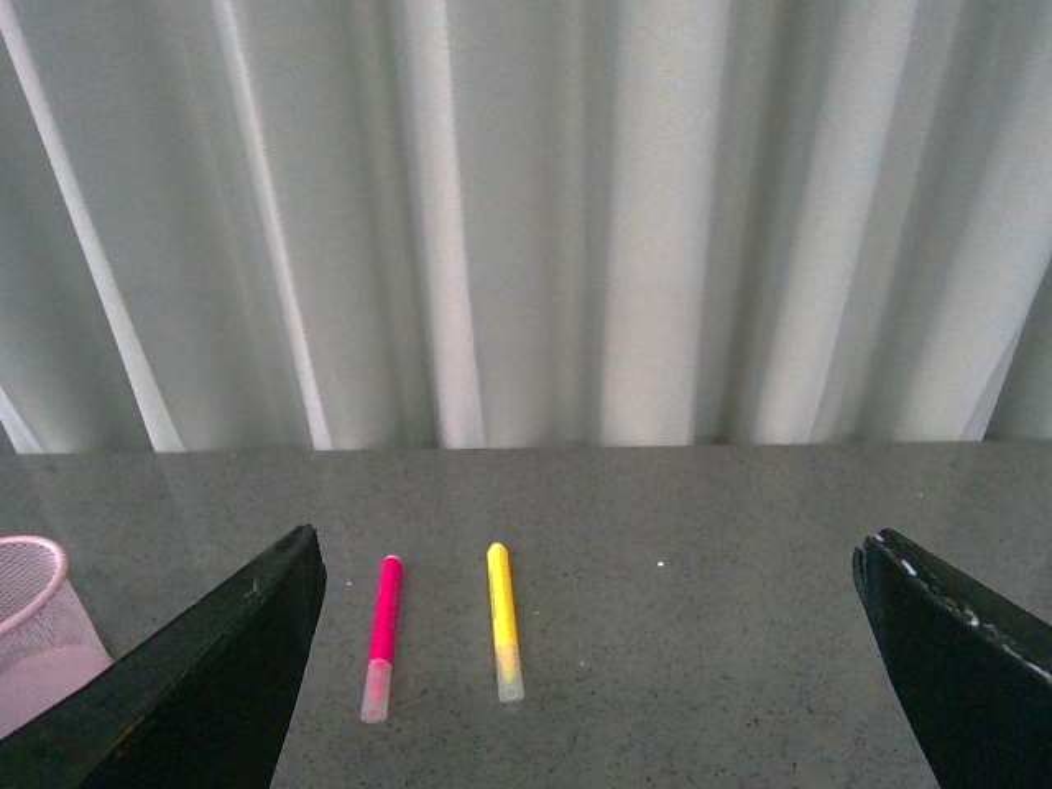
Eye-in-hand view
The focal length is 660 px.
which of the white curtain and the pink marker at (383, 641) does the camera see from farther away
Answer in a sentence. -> Of the white curtain and the pink marker at (383, 641), the one sitting further away is the white curtain.
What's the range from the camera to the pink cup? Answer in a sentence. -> From where the picture was taken, the pink cup is about 14.4 inches away.
